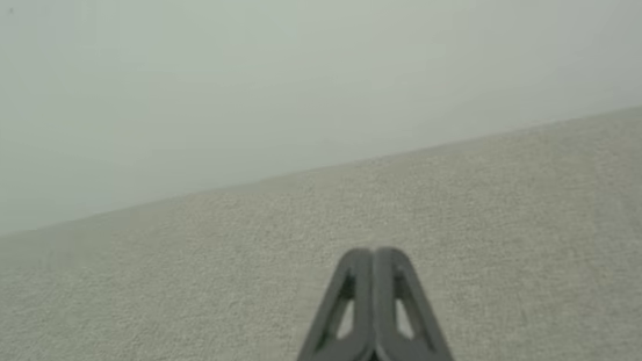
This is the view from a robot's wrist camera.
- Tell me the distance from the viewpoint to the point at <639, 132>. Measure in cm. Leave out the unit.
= 37.5
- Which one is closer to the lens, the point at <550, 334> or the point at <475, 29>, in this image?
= point at <550, 334>
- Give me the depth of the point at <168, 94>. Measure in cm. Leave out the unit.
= 68.8
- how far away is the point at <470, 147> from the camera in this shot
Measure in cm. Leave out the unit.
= 43.7
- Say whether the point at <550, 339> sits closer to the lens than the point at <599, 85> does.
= Yep.
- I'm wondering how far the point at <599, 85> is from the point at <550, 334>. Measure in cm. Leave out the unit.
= 45.8
